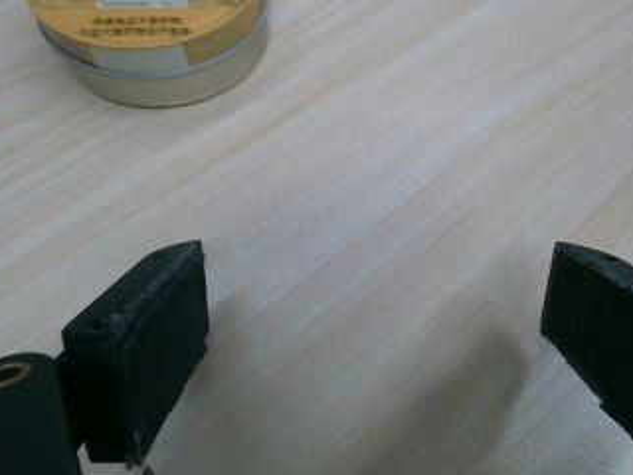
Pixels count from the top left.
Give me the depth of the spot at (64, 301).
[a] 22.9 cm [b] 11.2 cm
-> [b] 11.2 cm
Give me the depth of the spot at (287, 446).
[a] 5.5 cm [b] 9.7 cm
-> [b] 9.7 cm
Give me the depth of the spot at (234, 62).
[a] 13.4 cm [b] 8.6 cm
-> [a] 13.4 cm
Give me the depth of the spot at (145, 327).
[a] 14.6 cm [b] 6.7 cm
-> [b] 6.7 cm
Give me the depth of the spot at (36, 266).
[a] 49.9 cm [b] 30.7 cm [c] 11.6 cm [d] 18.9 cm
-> [c] 11.6 cm
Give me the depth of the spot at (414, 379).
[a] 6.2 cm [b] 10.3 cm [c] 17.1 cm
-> [b] 10.3 cm
